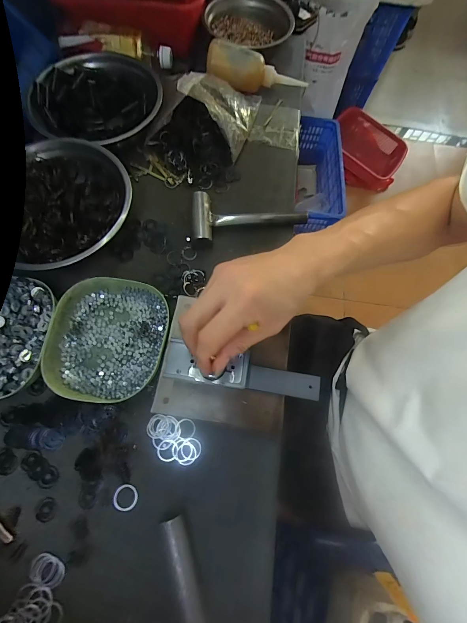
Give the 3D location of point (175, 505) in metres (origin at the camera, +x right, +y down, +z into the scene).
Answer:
(-0.063, 0.210, 0.321)

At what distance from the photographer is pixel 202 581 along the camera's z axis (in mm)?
291

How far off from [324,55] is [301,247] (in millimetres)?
1120

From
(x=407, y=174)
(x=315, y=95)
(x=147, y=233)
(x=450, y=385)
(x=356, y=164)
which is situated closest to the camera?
(x=450, y=385)

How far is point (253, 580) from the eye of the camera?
11.80 inches

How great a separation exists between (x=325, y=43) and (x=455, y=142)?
1.20m

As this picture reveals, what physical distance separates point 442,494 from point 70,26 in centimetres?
80.6

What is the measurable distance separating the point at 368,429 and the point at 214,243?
317 mm

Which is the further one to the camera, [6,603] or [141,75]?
[141,75]

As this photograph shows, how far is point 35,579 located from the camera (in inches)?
11.70

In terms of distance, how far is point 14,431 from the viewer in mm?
342

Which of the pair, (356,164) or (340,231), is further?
(356,164)

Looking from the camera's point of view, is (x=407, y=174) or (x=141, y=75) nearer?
(x=141, y=75)

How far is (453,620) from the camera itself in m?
0.21

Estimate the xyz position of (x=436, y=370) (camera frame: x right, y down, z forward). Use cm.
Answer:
(19.5, 5.7, 28.3)

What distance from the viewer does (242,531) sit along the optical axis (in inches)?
12.59

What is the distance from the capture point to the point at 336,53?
40.94 inches

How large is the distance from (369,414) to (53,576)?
1.243 ft

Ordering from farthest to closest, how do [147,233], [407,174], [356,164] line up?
[407,174]
[356,164]
[147,233]

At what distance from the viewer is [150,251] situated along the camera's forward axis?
430mm

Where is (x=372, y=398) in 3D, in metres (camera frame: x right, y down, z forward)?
(0.168, 0.106, 0.359)

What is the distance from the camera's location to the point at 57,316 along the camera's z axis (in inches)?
14.43

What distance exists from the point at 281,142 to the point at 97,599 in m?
0.66
